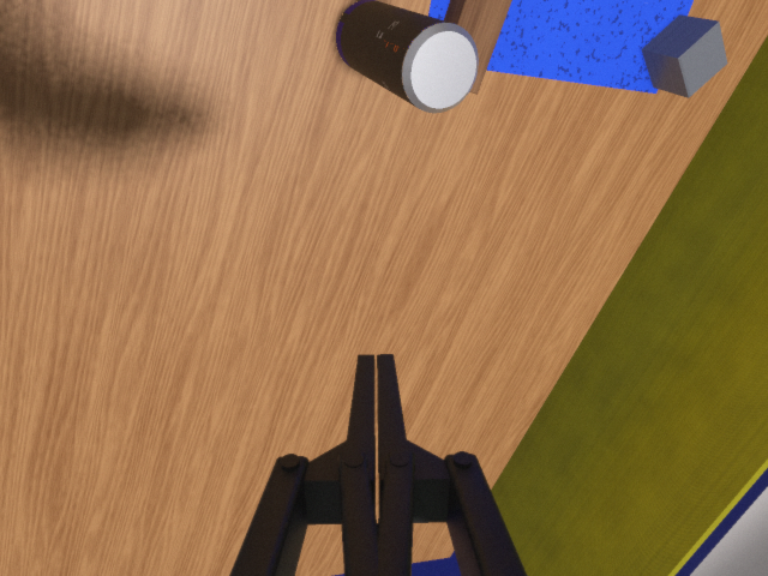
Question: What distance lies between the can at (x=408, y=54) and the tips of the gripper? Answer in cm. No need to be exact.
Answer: 22 cm away.

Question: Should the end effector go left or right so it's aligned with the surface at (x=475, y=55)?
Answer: Looks like right.

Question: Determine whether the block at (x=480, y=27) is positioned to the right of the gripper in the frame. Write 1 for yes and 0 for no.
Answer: 1

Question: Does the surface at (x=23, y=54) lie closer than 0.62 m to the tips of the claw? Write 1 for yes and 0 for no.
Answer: 1

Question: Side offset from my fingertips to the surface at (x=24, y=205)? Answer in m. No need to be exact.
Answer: 0.26 m left, roughly.

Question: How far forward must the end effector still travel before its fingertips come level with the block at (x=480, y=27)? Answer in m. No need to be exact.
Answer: Approx. 0.34 m.

